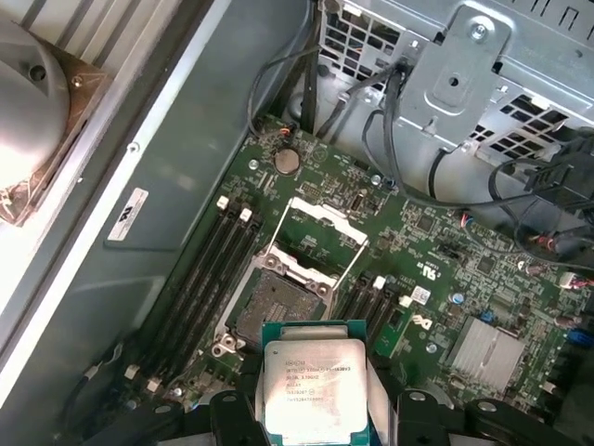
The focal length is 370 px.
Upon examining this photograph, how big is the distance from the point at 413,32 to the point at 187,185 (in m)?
0.175

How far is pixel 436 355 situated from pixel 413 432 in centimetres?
22.0

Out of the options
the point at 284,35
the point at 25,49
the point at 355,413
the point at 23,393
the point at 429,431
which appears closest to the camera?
the point at 429,431

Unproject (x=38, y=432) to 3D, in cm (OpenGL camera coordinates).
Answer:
(-15.5, -12.4, -22.0)

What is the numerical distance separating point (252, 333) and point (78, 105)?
251 millimetres

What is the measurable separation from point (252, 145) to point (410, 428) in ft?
0.826

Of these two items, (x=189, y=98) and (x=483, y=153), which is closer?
(x=189, y=98)

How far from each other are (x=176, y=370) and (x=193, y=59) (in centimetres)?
23.5

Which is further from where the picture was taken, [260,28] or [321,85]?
[321,85]

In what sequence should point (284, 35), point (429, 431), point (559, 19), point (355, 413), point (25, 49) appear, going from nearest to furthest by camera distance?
point (429, 431) → point (355, 413) → point (559, 19) → point (284, 35) → point (25, 49)

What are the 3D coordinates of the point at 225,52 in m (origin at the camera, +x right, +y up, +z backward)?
(-0.038, 0.096, -0.201)

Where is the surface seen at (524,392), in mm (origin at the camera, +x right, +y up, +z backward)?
(181, -130, -287)

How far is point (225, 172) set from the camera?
305mm

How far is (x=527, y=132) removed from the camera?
0.862 feet

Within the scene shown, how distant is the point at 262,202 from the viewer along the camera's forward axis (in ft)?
0.990

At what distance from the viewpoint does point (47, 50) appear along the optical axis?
0.322m

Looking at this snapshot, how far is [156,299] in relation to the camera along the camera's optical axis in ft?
0.977

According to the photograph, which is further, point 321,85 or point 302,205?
point 321,85

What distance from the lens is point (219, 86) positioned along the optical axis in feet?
0.712

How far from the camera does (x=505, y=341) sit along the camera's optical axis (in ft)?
0.918

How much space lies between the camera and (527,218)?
30.4 cm

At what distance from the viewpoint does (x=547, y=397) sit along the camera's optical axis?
0.939ft

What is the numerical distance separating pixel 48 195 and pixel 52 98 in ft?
0.279
